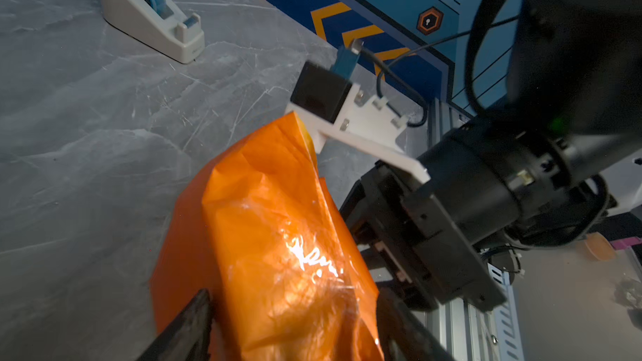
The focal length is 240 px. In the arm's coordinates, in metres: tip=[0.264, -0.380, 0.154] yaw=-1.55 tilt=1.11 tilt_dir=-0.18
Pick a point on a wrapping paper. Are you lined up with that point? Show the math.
Wrapping paper: pixel (277, 252)
Spot straight below the gripper: (297, 301)
Gap right in the image ~ -0.013 m
Gap up in the image ~ 0.014 m
Image right, in the arm's axes = (cos(yaw), sin(yaw)) = (cos(-1.55), sin(-1.55)) = (0.021, -1.000)
Image up, in the arm's axes = (-sin(yaw), cos(yaw)) = (1.000, 0.021)
Move = gap right * image right + gap up * image up = -0.013 * (0.021, -1.000) + 0.014 * (1.000, 0.021) = (0.014, 0.013) m
Target = tip + move = (0.264, -0.380) + (0.014, 0.013) = (0.278, -0.367) m
Distance to move = sqrt(0.014**2 + 0.013**2) = 0.019 m
Lined up (within 0.02 m)? 0.019 < 0.02, so yes
